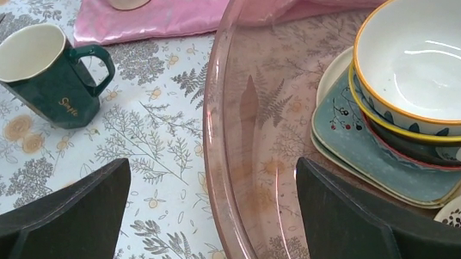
Q: left shift needed to align gripper with the yellow-rimmed bowl at column 422, row 50? Write 1 for yes and 0 for no.
A: 0
Q: How far past the fingertips, in the pointing direction, is the yellow-rimmed bowl at column 422, row 50, in mm? No need to be exact.
A: around 111 mm
